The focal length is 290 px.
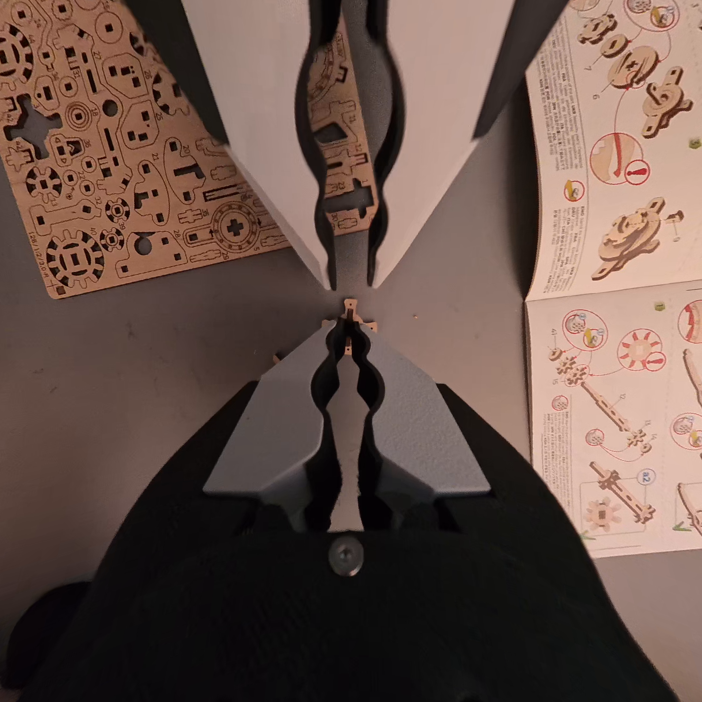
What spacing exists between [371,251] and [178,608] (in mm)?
101

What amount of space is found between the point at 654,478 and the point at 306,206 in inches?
9.01

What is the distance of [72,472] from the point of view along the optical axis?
17.3 cm

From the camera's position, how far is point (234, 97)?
2.70 inches

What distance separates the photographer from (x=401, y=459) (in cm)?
7.1

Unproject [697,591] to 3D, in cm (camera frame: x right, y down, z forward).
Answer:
(20.5, 14.2, 17.4)

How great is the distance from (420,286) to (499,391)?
7.2cm

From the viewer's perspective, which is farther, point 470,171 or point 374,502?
point 374,502

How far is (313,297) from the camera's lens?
157 mm

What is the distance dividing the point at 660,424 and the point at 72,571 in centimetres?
35.4

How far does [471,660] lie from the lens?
0.130ft

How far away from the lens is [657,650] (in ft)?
0.592

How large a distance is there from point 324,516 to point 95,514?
0.450 ft

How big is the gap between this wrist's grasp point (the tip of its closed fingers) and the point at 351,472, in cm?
8.5

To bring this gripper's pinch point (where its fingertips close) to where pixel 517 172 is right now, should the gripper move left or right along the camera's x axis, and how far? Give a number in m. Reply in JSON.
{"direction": "right", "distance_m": 0.084}

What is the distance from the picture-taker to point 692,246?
0.449 feet

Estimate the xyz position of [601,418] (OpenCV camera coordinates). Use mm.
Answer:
(136, 37, 161)

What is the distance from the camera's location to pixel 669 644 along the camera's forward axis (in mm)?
179

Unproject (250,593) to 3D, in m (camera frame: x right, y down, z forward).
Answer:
(-0.016, 0.038, 0.046)

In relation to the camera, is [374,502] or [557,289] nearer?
[557,289]

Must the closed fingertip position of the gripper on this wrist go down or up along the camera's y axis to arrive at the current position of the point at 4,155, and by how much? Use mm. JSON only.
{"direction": "up", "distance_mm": 85}

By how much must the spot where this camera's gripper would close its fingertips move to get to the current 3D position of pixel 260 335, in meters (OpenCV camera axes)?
(-0.048, 0.005, 0.007)

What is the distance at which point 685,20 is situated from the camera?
0.421 ft

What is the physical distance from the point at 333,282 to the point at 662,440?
0.649 feet

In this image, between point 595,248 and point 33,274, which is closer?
point 595,248
